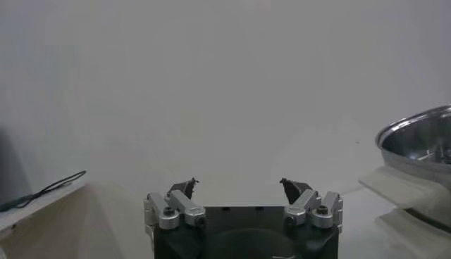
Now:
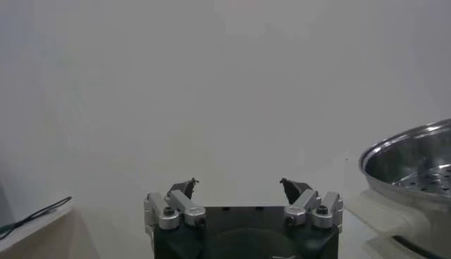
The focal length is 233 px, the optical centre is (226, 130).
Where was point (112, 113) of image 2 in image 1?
[125, 90]
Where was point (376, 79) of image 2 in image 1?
[395, 60]
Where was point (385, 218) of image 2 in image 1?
[402, 191]
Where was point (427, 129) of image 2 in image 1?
[449, 109]
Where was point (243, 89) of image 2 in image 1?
[256, 68]
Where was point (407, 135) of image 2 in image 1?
[427, 115]
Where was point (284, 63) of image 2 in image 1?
[299, 42]
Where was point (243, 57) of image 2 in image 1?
[257, 35]
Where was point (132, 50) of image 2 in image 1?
[145, 26]
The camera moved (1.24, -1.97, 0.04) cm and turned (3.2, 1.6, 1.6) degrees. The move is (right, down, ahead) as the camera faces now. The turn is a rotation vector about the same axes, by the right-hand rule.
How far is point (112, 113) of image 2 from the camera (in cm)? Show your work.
Match in image 1: (125, 90)
Lens distortion: small
With the camera's turn undone = (125, 90) rotated by (-3.2, -1.6, -1.6) degrees = (117, 106)
Disparity in y = 106 - 113 = -7 px, too small to triangulate
Estimated depth ≈ 60.2 cm
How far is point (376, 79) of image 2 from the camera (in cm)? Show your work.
Match in image 1: (395, 60)
Lens distortion: small
With the camera's turn undone = (395, 60) rotated by (-3.2, -1.6, -1.6) degrees = (381, 71)
Disparity in y = 71 - 79 = -8 px, too small to triangulate
Estimated depth ≈ 59.8 cm
